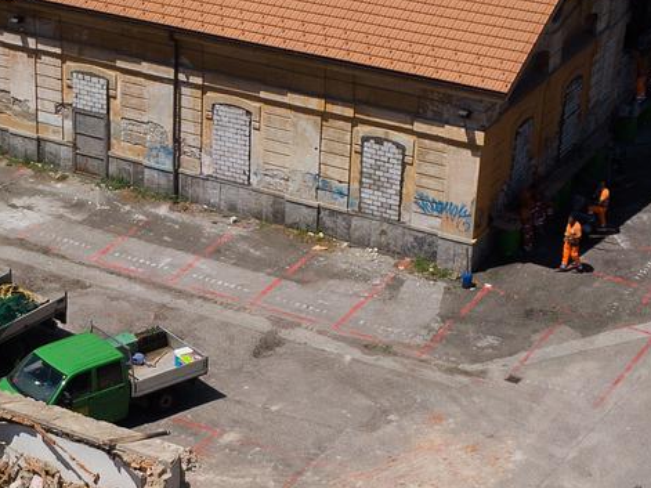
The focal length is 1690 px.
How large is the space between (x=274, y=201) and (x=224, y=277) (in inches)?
130

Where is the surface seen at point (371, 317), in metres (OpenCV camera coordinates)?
(1.09, 1.78, 41.20)

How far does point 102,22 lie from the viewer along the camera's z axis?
1778 inches

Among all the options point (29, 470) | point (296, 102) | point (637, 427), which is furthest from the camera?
point (296, 102)

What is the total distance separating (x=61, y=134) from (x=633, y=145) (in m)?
16.6

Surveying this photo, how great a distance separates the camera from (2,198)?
1816 inches

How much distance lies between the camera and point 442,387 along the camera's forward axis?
38403mm

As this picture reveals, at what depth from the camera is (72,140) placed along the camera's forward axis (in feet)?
155

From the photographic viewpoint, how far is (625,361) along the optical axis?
39.7m

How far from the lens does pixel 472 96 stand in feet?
135

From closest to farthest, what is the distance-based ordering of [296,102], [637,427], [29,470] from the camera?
[29,470]
[637,427]
[296,102]

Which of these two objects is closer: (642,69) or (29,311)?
(29,311)

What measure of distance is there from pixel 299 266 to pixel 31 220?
7480mm

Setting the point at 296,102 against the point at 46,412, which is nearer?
the point at 46,412

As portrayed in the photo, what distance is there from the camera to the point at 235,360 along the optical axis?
128 ft

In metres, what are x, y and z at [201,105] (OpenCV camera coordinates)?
(-3.31, -3.66, 45.06)

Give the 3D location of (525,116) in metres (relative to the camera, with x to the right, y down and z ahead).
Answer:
(5.06, -3.22, 43.97)

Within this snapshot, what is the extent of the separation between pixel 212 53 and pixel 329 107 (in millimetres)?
3518

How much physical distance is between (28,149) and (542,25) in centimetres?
1528

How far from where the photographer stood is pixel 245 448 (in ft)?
118

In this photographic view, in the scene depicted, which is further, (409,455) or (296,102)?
(296,102)

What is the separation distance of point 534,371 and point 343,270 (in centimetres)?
633

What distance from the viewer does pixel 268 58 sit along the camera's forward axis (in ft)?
143
